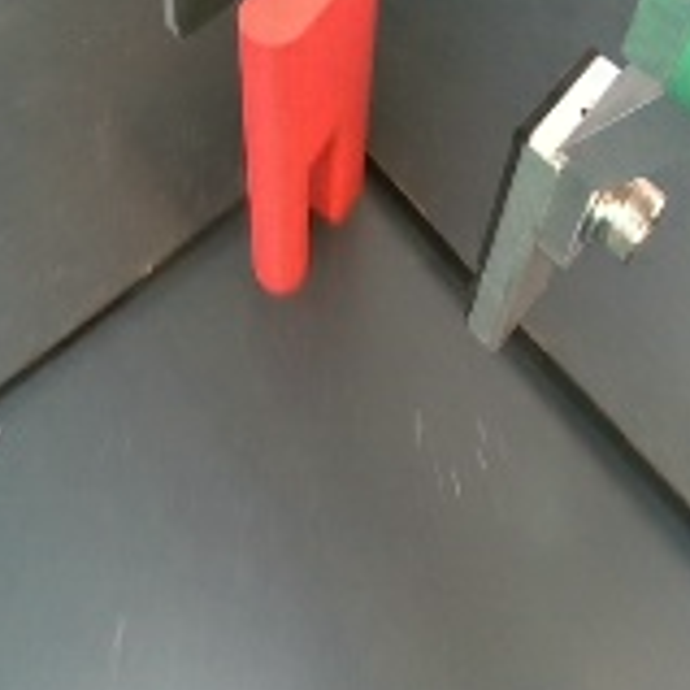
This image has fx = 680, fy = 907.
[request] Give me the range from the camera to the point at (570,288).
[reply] 0.270 metres
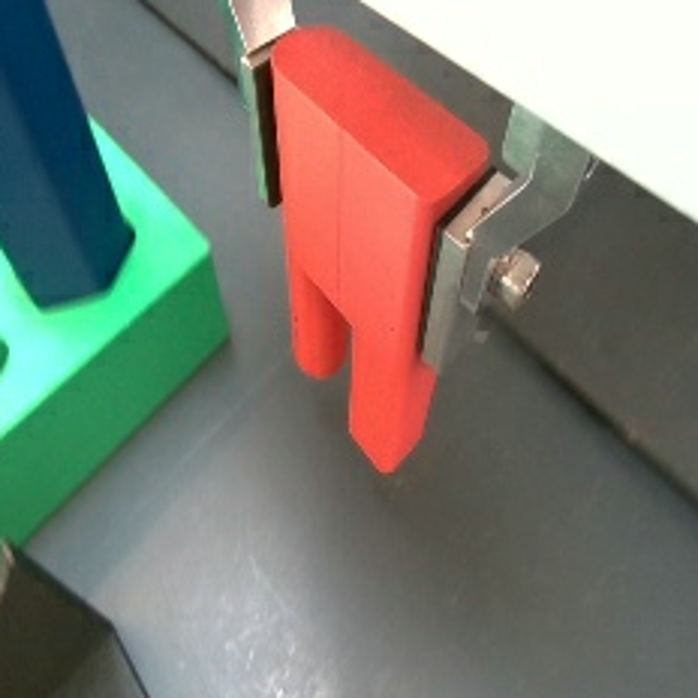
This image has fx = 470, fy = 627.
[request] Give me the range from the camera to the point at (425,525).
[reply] 0.209 metres
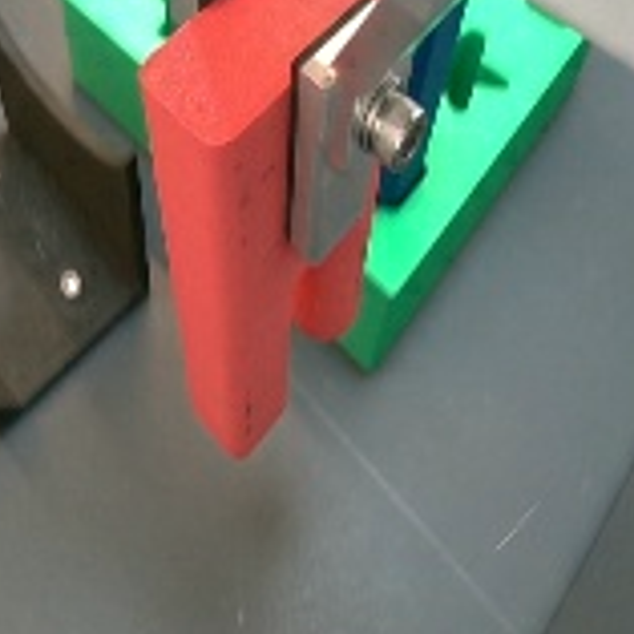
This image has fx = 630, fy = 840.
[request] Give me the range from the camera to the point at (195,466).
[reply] 0.280 metres
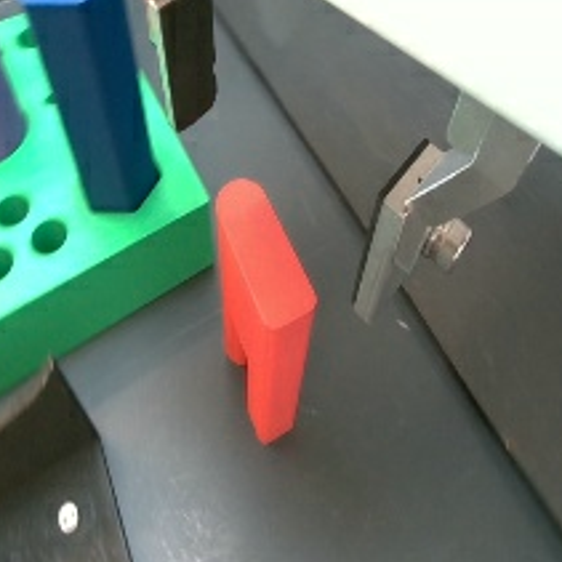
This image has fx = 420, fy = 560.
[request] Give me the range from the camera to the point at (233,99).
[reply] 0.381 metres
